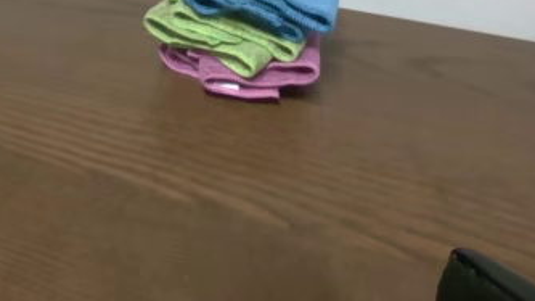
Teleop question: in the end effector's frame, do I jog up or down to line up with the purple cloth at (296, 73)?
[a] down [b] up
[a]

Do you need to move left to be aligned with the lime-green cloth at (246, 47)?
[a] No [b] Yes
[a]

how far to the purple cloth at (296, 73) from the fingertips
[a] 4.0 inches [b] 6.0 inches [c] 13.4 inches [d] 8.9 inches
[c]

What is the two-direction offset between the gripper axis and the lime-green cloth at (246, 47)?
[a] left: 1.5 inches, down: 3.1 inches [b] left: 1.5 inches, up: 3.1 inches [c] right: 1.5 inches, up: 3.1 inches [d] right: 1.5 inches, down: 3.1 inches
[d]

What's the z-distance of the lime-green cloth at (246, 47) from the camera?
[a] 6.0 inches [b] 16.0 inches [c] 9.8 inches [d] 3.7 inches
[b]

